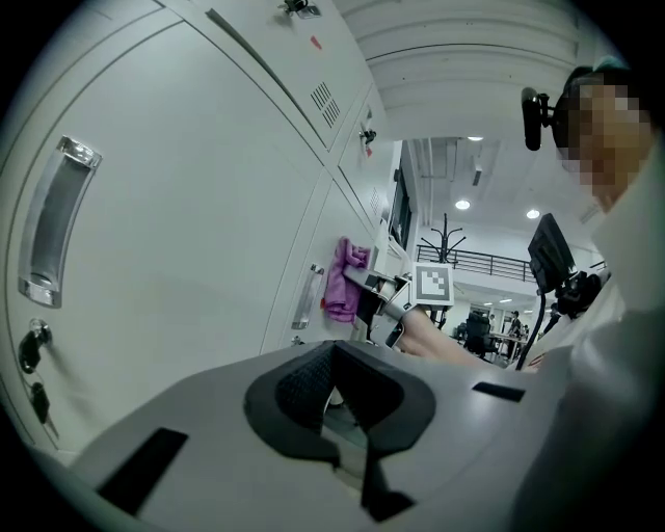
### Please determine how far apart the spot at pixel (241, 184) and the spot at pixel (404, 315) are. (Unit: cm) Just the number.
26.6

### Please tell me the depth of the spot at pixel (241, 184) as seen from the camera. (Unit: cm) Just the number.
12.7

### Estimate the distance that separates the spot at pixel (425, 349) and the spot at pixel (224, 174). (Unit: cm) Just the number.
33.9

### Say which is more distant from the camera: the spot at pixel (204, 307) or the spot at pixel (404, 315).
spot at pixel (404, 315)

